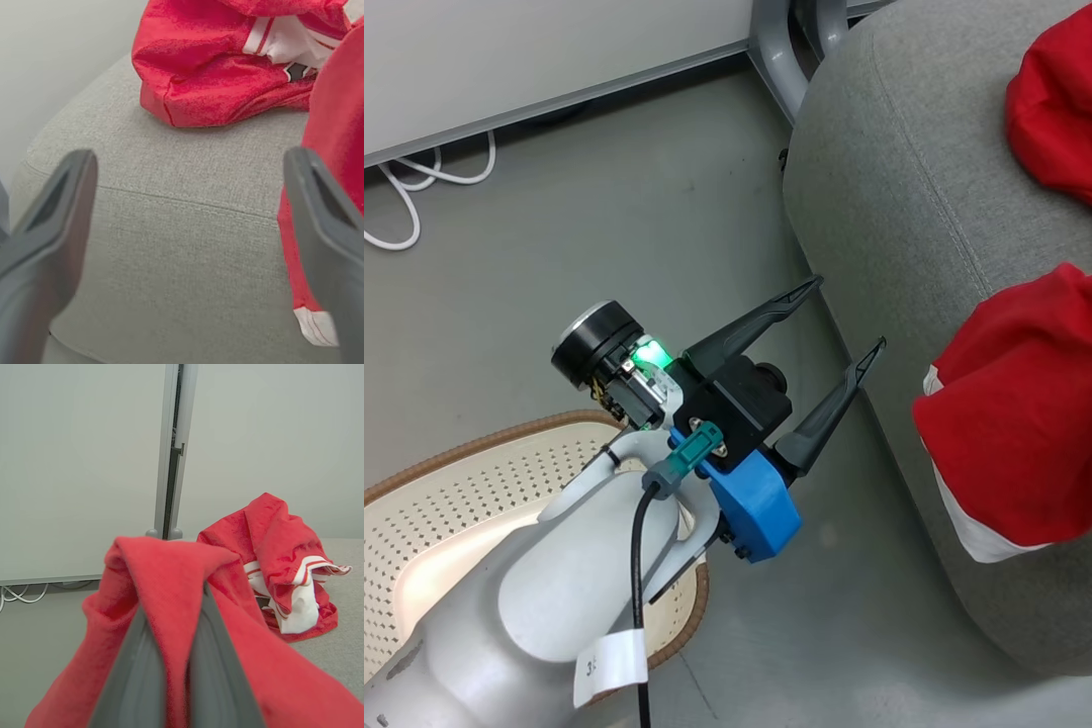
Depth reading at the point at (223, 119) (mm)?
386 millimeters
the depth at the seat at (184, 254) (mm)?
379 millimeters
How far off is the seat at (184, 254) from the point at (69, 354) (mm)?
398 millimeters
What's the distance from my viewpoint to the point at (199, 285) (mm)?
381 millimeters
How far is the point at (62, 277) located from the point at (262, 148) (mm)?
300 millimeters
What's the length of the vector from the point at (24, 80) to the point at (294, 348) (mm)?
621 millimeters
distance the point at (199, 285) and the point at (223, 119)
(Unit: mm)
130 millimeters
